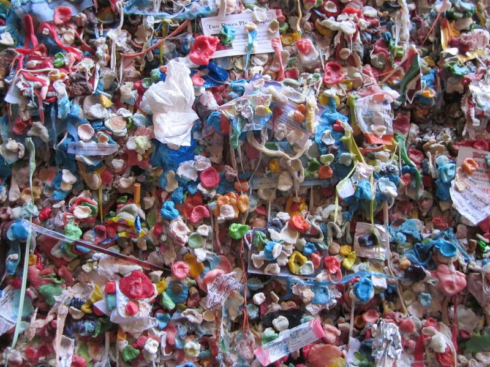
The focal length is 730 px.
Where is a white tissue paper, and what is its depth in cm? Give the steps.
Pixel: (172, 106)
Edges: (171, 143), (173, 60)
Size in the image = √((173 − 171)² + (143 − 60)²) = 83 px
True size ≈ 8.8 cm
Distance from the camera = focal length × true size ÷ size in the image = 730 × 8.8 ÷ 83 = 77.4 cm
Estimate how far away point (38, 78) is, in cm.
77.6
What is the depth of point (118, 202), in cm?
80.1
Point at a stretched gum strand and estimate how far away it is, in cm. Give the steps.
Pixel: (159, 41)
Edges: (122, 57), (190, 23)
Size in the image = √((190 − 122)² + (57 − 23)²) = 76 px
True size ≈ 8.5 cm
Distance from the camera = focal length × true size ÷ size in the image = 730 × 8.5 ÷ 76 = 81.6 cm
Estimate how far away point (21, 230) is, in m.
0.761
